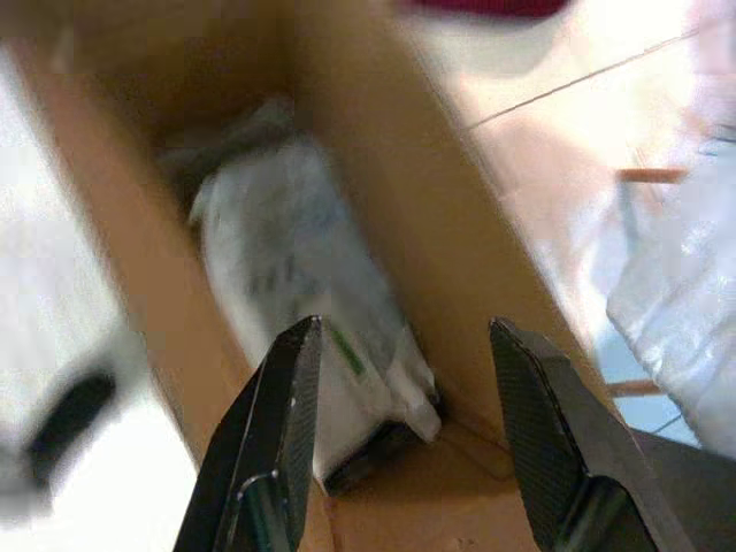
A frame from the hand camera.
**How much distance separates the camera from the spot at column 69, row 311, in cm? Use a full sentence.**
The distance from the camera to the spot at column 69, row 311 is 64.9 cm.

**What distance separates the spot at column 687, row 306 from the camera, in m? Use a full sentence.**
The estimated depth of the spot at column 687, row 306 from the camera is 0.533 m.

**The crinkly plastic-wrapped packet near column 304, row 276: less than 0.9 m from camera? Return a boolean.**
True

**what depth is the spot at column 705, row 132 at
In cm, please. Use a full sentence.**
Measured from the camera, the spot at column 705, row 132 is 81.7 cm away.

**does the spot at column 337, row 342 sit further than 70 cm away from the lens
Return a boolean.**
False

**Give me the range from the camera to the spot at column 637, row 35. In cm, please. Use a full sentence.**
In this image, the depth of the spot at column 637, row 35 is roughly 83.1 cm.

